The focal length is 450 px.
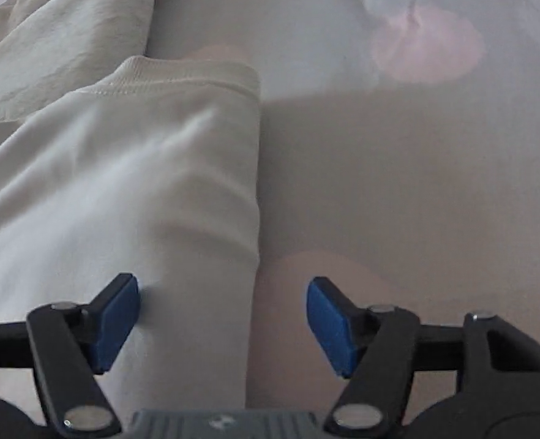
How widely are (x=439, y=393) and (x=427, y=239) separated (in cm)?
7.3

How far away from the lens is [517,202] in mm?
189

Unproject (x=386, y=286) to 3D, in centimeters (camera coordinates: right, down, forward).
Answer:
(5.1, 3.0, 19.4)

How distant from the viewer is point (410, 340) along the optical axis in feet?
0.274

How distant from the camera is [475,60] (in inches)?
9.23

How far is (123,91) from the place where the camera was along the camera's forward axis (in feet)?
0.642

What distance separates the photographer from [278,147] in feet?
0.832

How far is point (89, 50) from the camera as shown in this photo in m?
0.293

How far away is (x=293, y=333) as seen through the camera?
199 millimetres

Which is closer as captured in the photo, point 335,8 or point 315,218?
point 315,218

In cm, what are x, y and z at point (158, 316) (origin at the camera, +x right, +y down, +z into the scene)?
(-3.4, 3.1, 13.9)

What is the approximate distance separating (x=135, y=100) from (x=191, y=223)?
0.073 meters

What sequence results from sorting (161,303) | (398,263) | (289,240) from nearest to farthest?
(161,303), (398,263), (289,240)

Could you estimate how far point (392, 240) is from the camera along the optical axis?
0.204 metres

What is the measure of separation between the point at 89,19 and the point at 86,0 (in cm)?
3.0

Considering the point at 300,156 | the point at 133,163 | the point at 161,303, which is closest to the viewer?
the point at 161,303

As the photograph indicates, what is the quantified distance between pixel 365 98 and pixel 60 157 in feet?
0.544

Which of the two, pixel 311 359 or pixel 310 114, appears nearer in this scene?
pixel 311 359

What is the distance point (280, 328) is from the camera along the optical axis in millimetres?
202

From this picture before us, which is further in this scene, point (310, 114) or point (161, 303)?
point (310, 114)

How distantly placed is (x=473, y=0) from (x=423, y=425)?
0.941 ft

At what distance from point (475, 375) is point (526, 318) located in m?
0.118

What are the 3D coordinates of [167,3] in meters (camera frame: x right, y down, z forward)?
(-0.093, -0.200, 0.387)
